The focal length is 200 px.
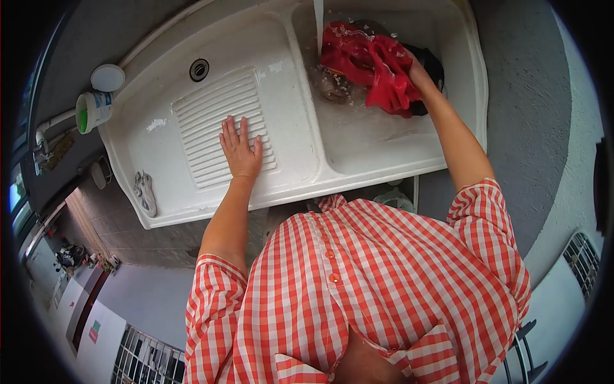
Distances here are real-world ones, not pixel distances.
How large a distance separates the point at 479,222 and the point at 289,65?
482mm

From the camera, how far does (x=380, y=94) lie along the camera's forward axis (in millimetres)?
323

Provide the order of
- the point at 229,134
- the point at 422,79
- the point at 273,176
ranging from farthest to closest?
1. the point at 273,176
2. the point at 229,134
3. the point at 422,79

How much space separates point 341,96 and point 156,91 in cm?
56.7

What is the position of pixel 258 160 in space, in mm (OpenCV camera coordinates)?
(-123, -63, 451)

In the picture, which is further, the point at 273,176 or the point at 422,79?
the point at 273,176

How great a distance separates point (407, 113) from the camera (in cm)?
51.6

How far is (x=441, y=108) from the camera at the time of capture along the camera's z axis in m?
0.284

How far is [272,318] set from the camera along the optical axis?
0.175 meters

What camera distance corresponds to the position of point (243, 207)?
39.1 cm

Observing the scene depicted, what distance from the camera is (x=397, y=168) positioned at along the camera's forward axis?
0.449 m

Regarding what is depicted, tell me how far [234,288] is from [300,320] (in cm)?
10.3

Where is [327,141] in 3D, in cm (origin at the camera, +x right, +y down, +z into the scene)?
(5.0, -13.6, 56.6)

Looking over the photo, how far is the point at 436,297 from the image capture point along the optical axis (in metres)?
0.150

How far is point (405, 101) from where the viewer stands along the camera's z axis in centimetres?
32.7

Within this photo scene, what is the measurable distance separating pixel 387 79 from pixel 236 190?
369 mm

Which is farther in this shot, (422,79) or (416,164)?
(416,164)

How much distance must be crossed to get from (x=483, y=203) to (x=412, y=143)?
0.422 m

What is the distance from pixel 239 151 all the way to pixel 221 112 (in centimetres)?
11.7

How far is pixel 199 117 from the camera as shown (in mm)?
439

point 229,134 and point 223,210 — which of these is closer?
point 223,210

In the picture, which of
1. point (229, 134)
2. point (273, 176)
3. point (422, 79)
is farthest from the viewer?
point (273, 176)

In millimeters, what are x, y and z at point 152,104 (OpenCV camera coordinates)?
(-496, -262, 422)
